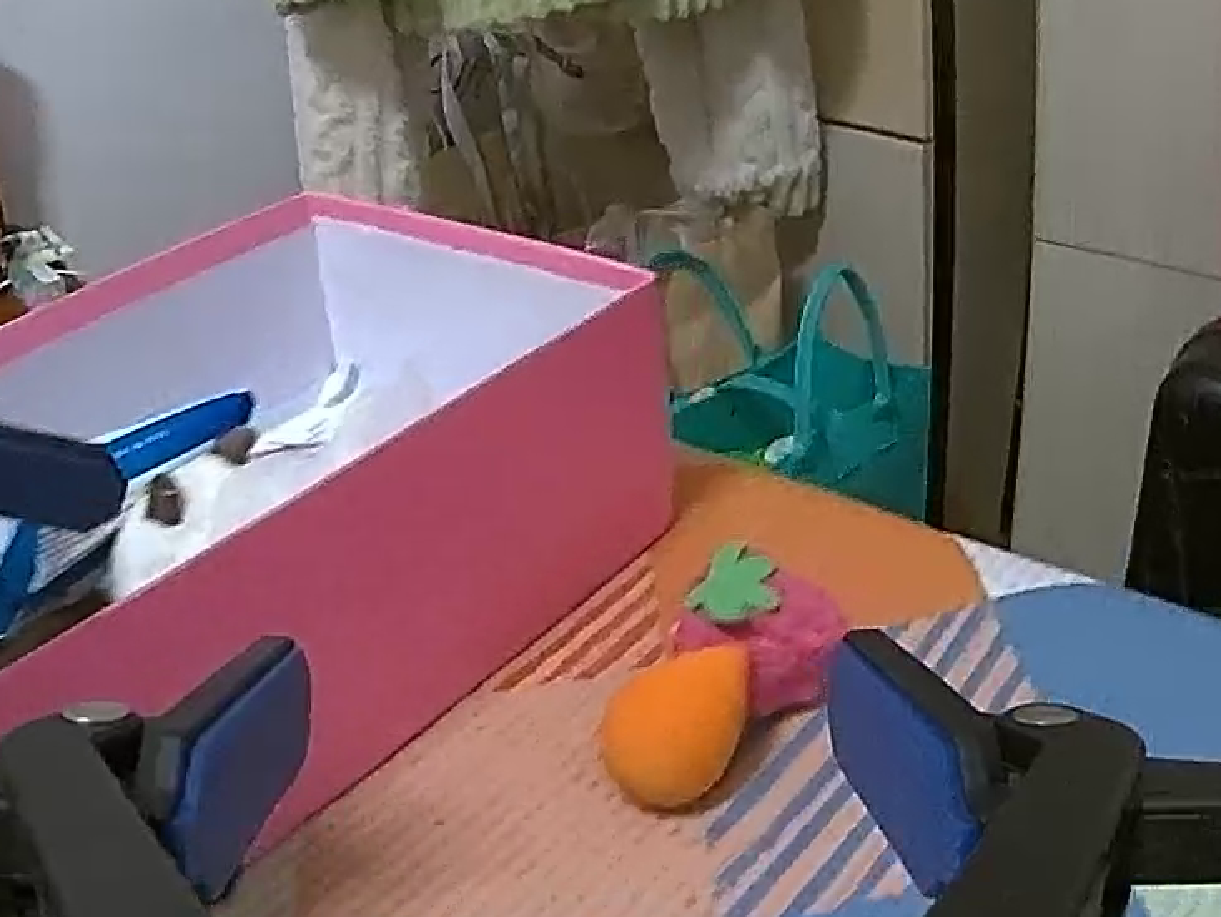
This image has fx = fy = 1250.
Q: Tell me how wide the sponge at 671,726 is. In m, please.
A: 0.042 metres
Q: Which sits further from the lens, the sponge at 671,726 or the teal bag at 829,418?
A: the teal bag
Q: How far does the camera sit from the box at 413,568? In m, please.
A: 0.380 metres
